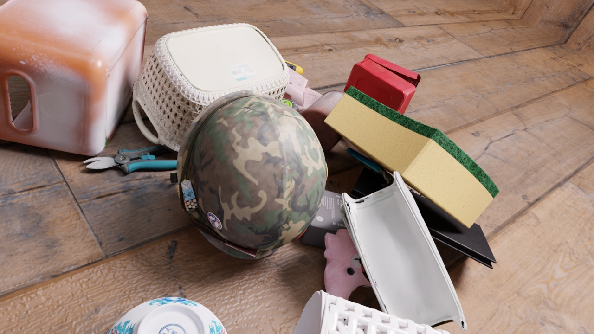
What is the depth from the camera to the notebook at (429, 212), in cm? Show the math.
Opposite edges: (353, 187), (496, 260)
Physical size across the line of sight ≈ 26.8 cm
Apparent size = sqrt((496 - 353)^2 + (260 - 187)^2) = 161 px
Focal length ≈ 430 px
Distance = focal length * physical size / apparent size = 430 * 26.8 / 161 = 71.6 cm
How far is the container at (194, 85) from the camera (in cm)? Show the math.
Opposite edges: (135, 119), (276, 47)
Physical size across the line of sight ≈ 26.2 cm
Apparent size = sqrt((276 - 135)^2 + (119 - 47)^2) = 158 px
Distance = focal length * physical size / apparent size = 430 * 26.2 / 158 = 71.3 cm
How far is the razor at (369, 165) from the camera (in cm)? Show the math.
Opposite edges: (348, 147), (390, 183)
Physical size across the line of sight ≈ 9.9 cm
Apparent size = sqrt((390 - 348)^2 + (183 - 147)^2) = 55 px
Distance = focal length * physical size / apparent size = 430 * 9.9 / 55 = 77.4 cm
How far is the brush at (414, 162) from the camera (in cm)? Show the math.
Opposite edges: (341, 98), (489, 205)
Physical size across the line of sight ≈ 29.6 cm
Apparent size = sqrt((489 - 341)^2 + (205 - 98)^2) = 183 px
Distance = focal length * physical size / apparent size = 430 * 29.6 / 183 = 69.6 cm
